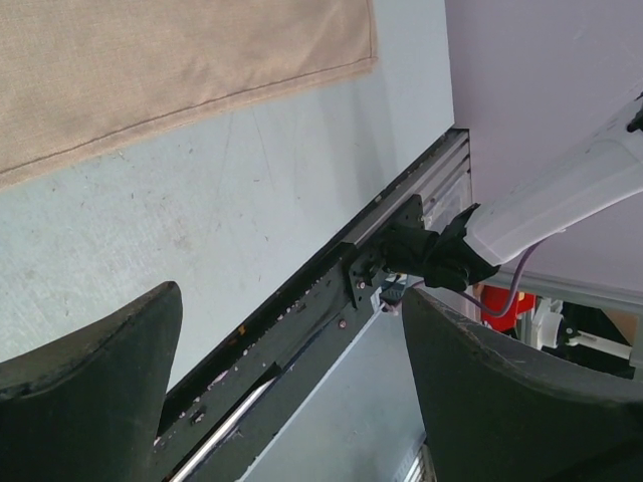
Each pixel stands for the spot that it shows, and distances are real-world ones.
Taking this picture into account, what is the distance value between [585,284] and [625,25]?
42.9 cm

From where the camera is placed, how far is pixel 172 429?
35.9 centimetres

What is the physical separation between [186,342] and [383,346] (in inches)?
14.16

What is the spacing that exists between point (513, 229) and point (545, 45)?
0.363 meters

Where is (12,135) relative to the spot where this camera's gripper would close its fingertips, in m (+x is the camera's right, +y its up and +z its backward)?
(-0.168, 0.080, -0.088)

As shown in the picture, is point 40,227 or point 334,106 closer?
point 40,227

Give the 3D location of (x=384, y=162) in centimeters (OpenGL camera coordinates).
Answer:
(8.1, 10.4, -57.4)

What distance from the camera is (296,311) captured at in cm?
47.0

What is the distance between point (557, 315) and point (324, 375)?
44.36 inches

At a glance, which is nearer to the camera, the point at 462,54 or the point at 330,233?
the point at 330,233

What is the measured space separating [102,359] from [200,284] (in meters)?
0.282

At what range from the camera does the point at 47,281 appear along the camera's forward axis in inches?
10.37

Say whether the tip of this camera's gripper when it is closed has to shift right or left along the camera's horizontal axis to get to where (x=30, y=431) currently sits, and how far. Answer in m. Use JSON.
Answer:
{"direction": "left", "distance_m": 0.033}

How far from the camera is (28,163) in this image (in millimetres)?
245

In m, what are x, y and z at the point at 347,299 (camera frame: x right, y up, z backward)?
(0.031, -0.074, -0.545)

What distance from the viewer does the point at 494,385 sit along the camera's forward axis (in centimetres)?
8.3

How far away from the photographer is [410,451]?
0.797 m

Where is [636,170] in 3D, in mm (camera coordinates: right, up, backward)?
(241, 54, -344)

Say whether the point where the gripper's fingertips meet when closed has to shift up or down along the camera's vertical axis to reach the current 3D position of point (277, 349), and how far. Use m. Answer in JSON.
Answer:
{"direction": "down", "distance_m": 0.097}

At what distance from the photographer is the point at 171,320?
0.134 meters

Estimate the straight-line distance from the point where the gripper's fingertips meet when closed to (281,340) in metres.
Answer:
0.321

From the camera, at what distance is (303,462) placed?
0.525 meters

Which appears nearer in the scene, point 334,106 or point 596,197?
point 596,197

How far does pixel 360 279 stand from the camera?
1.805 ft

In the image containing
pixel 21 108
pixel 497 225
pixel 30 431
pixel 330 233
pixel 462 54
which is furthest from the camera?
pixel 462 54

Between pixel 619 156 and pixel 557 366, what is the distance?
334 mm

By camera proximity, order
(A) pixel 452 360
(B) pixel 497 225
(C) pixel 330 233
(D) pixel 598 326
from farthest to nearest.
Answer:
(D) pixel 598 326
(C) pixel 330 233
(B) pixel 497 225
(A) pixel 452 360
